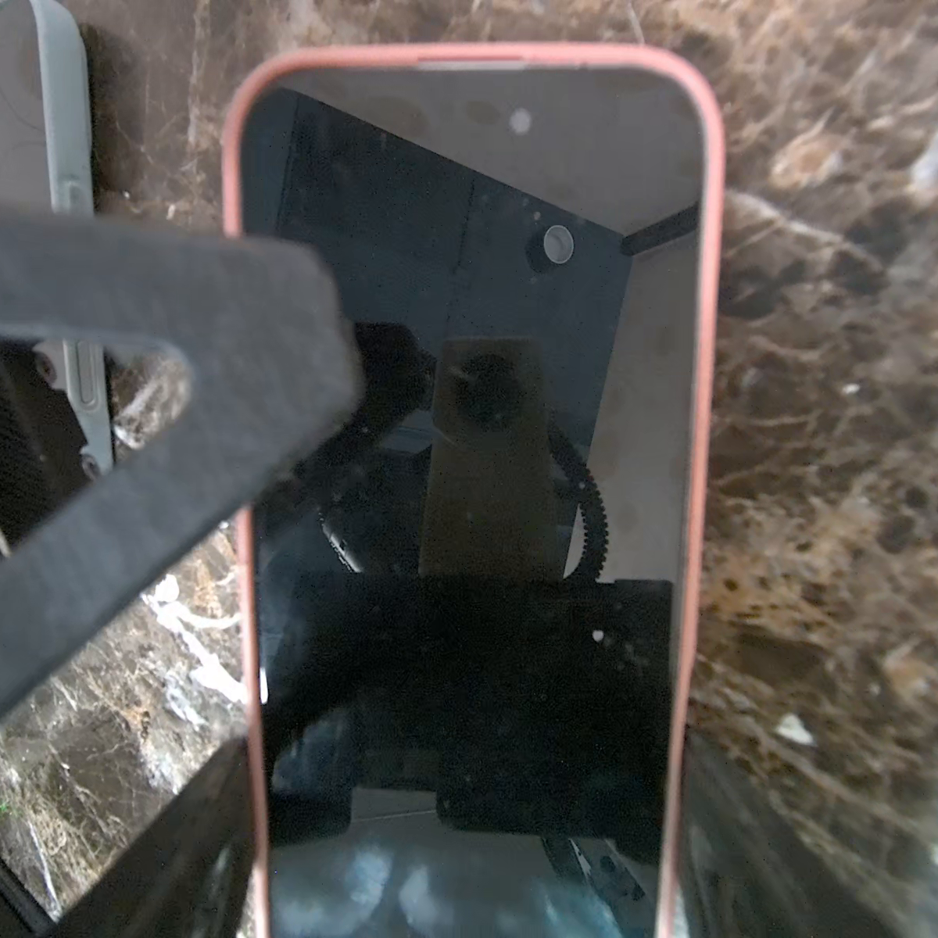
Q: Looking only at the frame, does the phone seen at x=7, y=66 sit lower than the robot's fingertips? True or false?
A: False.
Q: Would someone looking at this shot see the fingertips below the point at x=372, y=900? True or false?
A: False.
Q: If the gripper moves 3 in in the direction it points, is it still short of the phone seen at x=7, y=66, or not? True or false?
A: True
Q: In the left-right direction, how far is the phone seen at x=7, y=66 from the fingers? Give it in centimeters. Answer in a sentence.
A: The horizontal offset in the image from the tool tip to the phone seen at x=7, y=66 is 13 cm left.
